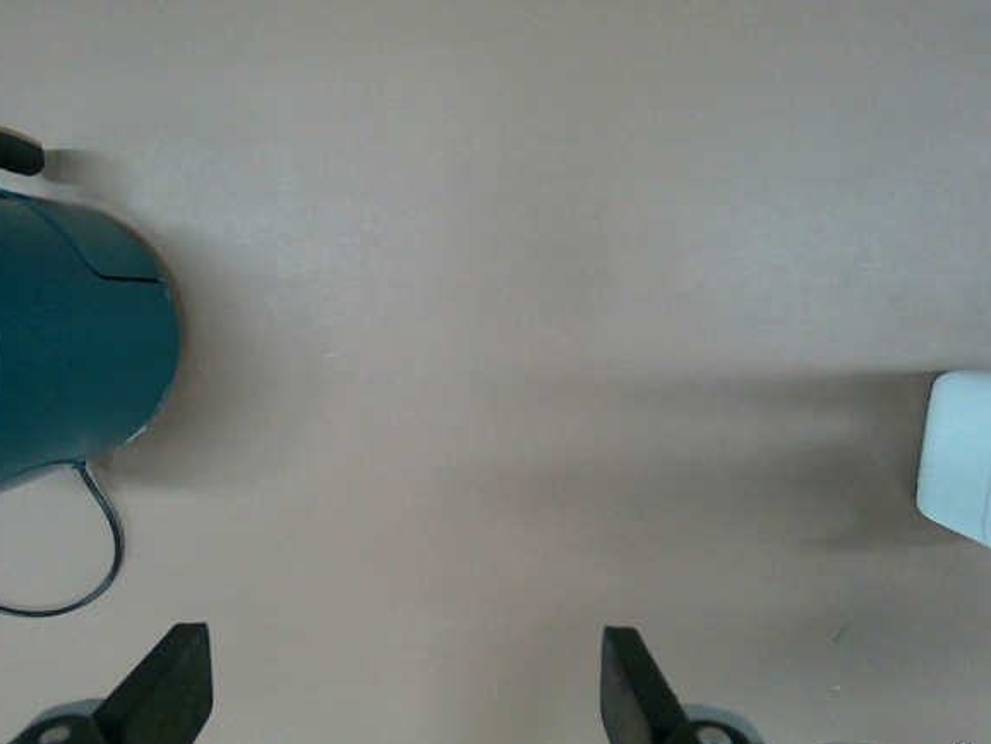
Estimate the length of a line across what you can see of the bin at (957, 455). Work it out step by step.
Real span ≈ 14.1 cm
Edge pixels: (953, 371), (953, 530)
Apparent span = 530 - 371 = 159 px
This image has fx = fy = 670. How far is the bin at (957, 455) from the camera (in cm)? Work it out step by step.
Distance = focal length · real span / apparent span = 670 · 14.1 / 159 = 59.4 cm
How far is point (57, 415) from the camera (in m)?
0.435
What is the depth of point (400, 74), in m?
0.573
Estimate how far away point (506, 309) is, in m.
0.606
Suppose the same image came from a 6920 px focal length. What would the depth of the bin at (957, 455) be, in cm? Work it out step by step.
Distance = focal length · real span / apparent span = 6920 · 14.1 / 159 = 613.7 cm
